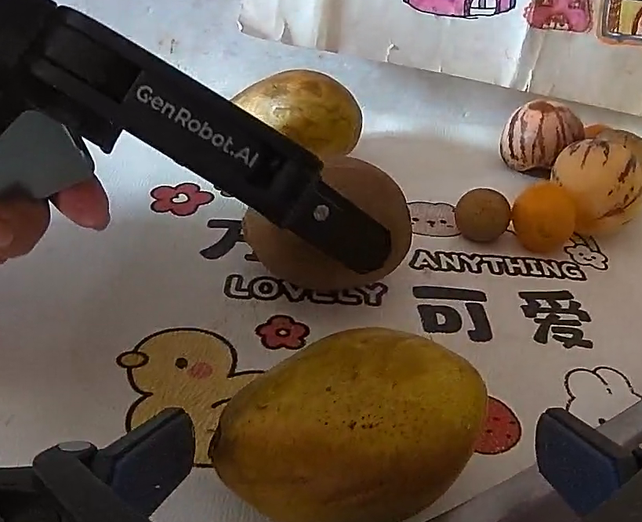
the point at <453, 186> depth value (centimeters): 33
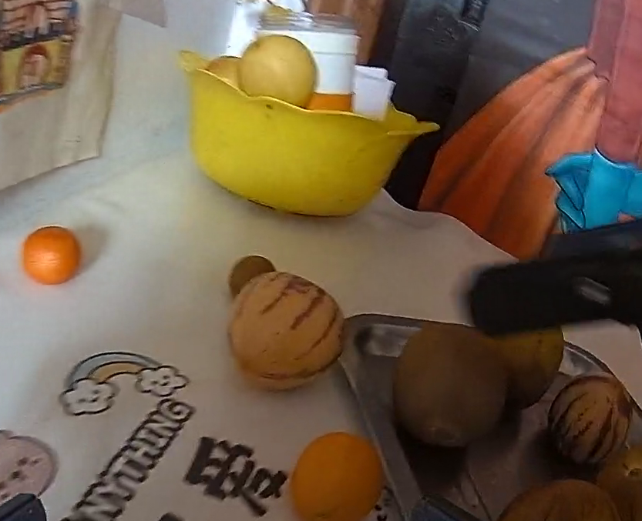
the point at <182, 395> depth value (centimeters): 23
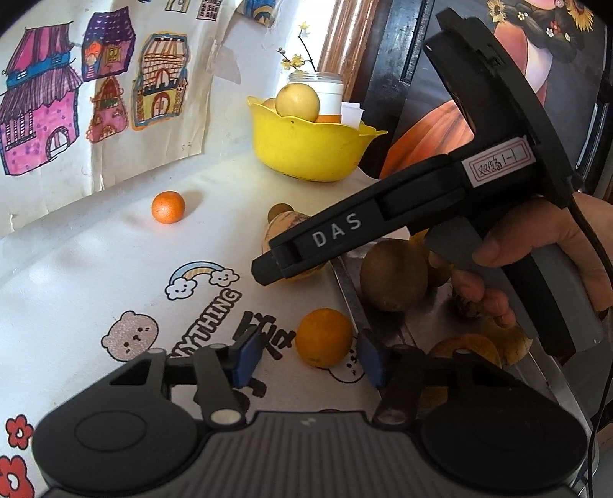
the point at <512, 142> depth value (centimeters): 8
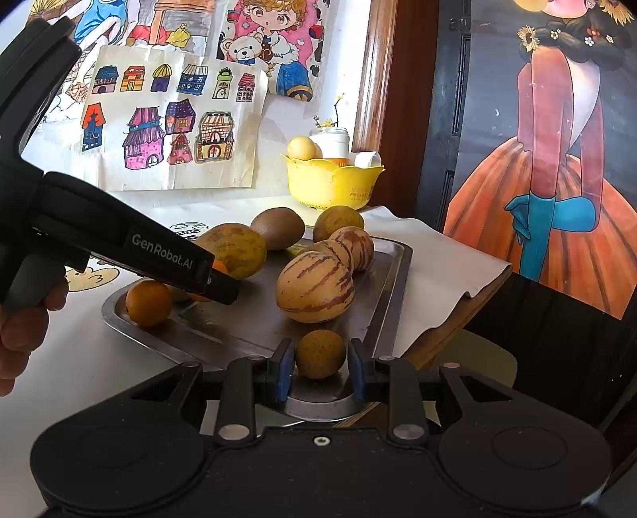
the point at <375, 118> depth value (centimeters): 60
